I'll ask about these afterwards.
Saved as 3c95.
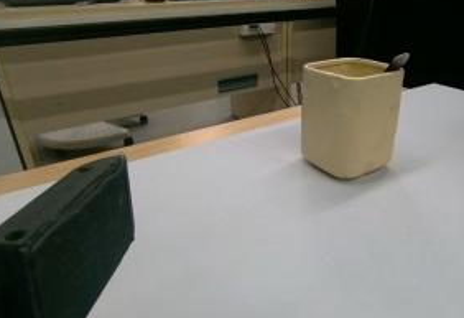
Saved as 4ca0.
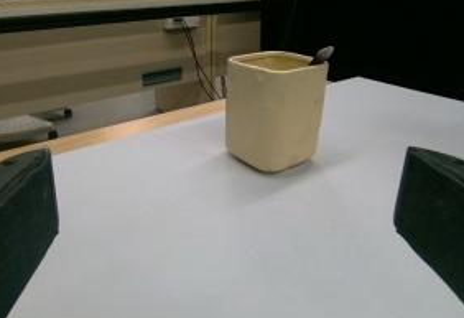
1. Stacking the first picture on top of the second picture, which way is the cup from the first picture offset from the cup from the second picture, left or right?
right
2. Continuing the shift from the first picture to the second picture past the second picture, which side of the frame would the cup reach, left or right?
left
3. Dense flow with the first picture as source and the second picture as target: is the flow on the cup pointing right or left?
left
